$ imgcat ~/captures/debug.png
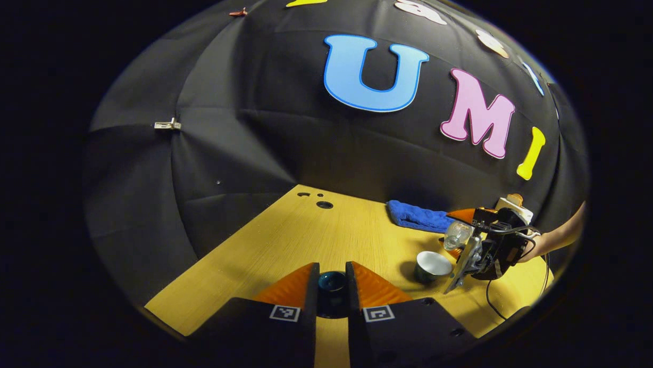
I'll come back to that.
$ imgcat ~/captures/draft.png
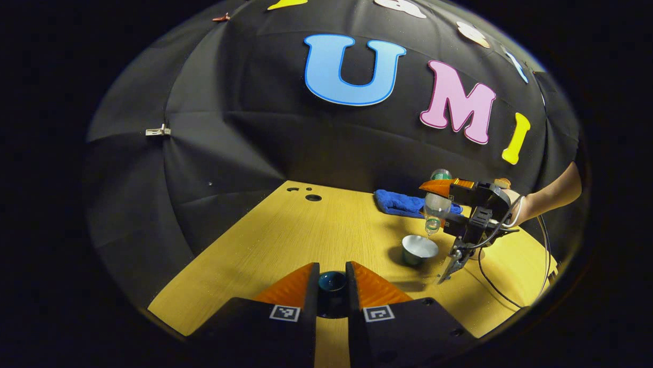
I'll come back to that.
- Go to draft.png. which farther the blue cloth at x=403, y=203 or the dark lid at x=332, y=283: blue cloth
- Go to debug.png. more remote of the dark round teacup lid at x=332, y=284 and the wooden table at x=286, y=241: wooden table
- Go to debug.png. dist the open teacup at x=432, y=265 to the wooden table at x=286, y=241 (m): 0.31
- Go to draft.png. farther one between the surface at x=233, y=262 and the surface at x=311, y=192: surface at x=311, y=192
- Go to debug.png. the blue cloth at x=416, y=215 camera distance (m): 0.52
